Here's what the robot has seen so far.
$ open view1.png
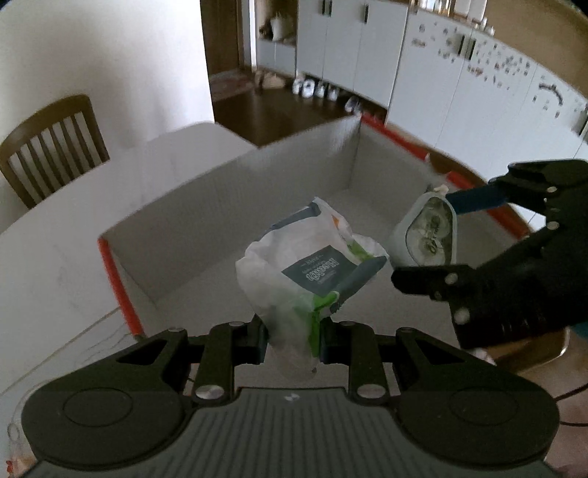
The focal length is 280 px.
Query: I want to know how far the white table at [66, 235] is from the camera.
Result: 29.4 cm
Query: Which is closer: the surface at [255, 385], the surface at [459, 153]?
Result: The surface at [255, 385]
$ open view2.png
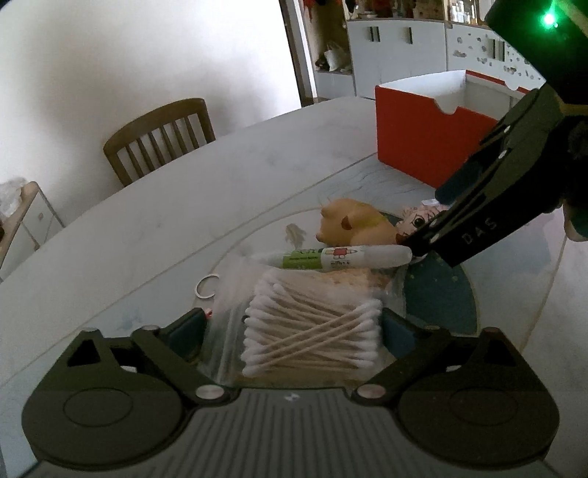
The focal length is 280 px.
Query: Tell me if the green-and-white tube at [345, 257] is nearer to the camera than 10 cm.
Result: No
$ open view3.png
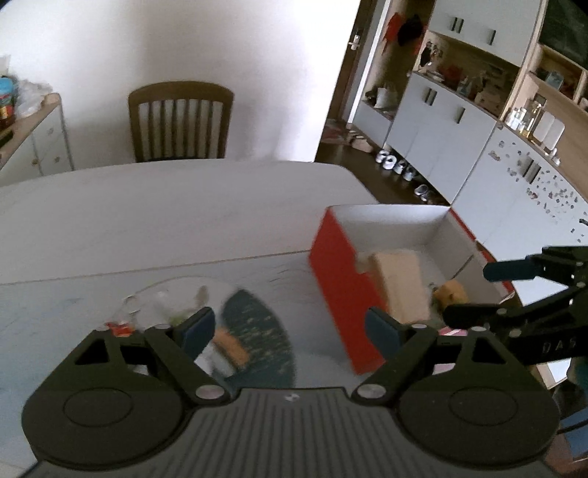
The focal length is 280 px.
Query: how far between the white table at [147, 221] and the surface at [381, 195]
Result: 198.3 cm
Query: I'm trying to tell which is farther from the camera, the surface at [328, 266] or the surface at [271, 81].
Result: The surface at [271, 81]
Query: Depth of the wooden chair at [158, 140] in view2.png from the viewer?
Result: 98.5 cm
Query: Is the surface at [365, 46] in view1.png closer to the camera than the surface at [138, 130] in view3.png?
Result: No
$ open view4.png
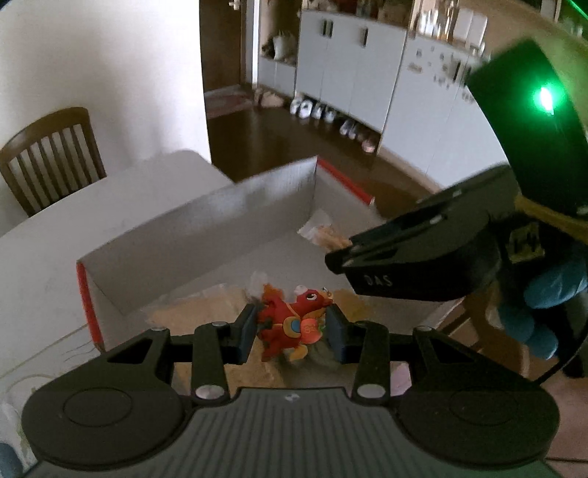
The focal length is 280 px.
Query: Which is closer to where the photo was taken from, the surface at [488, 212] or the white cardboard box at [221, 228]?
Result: The surface at [488, 212]
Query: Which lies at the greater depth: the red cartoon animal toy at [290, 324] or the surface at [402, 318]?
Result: The surface at [402, 318]
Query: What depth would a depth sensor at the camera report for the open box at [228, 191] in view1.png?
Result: 22.6 cm
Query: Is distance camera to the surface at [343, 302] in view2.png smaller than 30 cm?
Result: Yes
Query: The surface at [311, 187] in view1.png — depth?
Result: 29.8 cm
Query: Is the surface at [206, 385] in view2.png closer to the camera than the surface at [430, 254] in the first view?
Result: Yes
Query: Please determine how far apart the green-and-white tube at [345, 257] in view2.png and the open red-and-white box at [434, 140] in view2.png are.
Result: 18.1 cm
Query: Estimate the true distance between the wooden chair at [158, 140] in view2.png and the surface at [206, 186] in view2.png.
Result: 80.9 cm
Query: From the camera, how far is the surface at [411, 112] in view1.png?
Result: 154.5 cm
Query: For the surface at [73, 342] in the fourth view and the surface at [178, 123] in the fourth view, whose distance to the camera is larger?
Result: The surface at [178, 123] in the fourth view
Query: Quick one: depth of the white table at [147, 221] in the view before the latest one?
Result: 42.6 cm
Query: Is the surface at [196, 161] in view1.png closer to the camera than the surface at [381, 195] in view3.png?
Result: Yes
